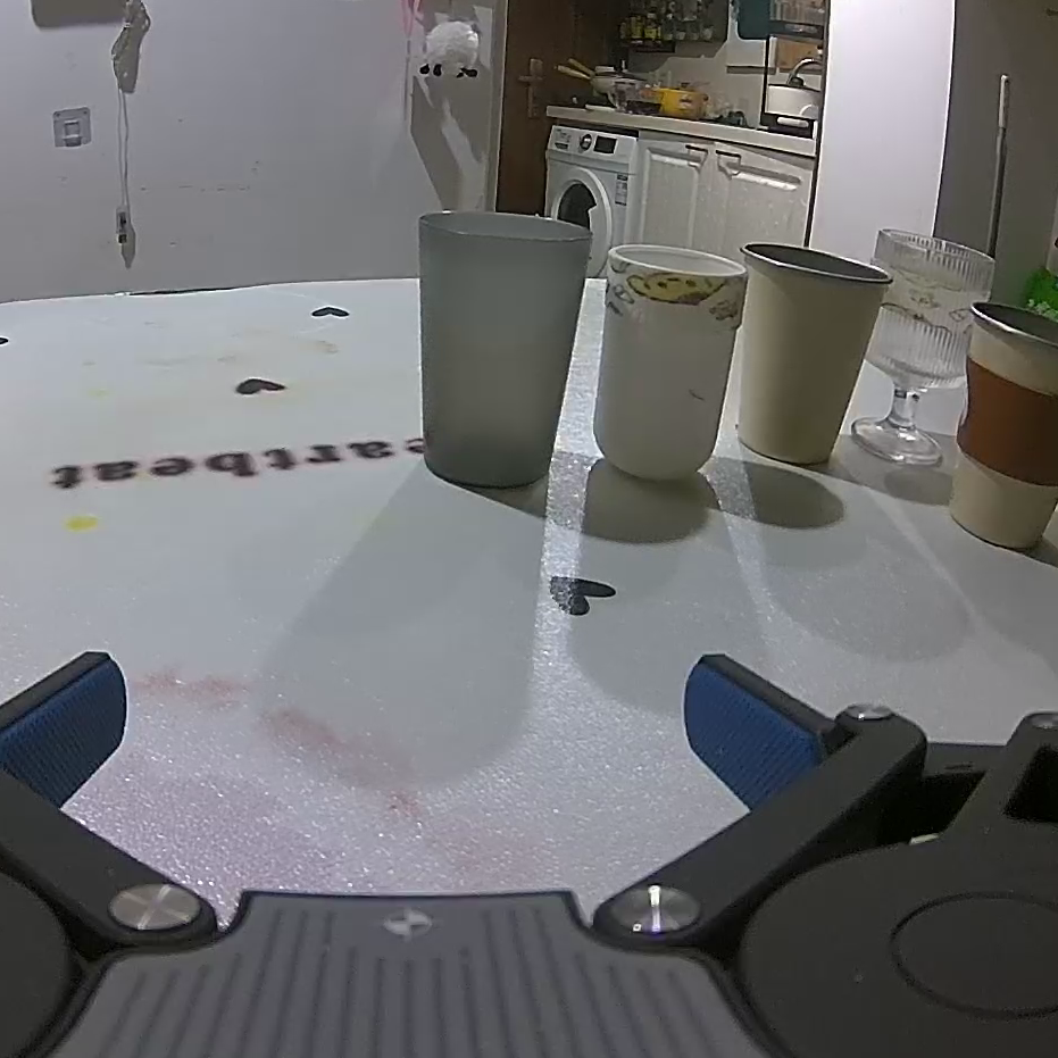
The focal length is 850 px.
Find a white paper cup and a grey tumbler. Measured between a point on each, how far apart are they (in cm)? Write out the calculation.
White paper cup: pixel (668, 303), depth ≈ 34.2 cm
Grey tumbler: pixel (498, 277), depth ≈ 33.2 cm
Difference in the image plane ≈ 7.4 cm
Depth difference = 34.2 − 33.2 = 1.0 cm
Straight-line distance = √(difference in the image plane² + depth difference²) = √(7.4² + 1.0²) = 7.5 cm
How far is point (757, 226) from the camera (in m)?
2.158
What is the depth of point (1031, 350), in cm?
29.2
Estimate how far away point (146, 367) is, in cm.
50.6
